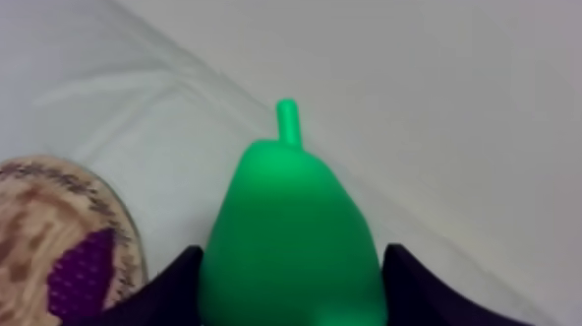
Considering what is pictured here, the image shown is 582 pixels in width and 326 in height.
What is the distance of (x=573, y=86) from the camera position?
26.4 cm

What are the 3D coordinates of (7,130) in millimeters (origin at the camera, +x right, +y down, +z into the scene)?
(-381, -46, 408)

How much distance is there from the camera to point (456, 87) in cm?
33.8

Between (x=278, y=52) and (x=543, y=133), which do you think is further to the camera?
(x=278, y=52)

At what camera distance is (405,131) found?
1.327 ft

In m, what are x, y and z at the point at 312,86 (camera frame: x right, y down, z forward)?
(0.024, -0.090, 0.441)

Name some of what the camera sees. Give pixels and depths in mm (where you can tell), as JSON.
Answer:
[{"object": "green pear", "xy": [288, 212]}, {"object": "grapes", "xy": [82, 277], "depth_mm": 326}]

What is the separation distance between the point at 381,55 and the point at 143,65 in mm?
315

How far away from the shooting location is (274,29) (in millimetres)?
422

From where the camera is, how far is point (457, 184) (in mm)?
405

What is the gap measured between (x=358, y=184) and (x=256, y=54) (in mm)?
206

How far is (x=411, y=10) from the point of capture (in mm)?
317

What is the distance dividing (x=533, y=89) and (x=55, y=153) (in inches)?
20.83

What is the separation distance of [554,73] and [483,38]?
0.238ft

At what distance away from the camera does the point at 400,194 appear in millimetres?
460

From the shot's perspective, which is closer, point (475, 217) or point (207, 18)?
point (475, 217)

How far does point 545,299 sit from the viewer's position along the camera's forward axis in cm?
42.6

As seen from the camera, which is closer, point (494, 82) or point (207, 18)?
point (494, 82)
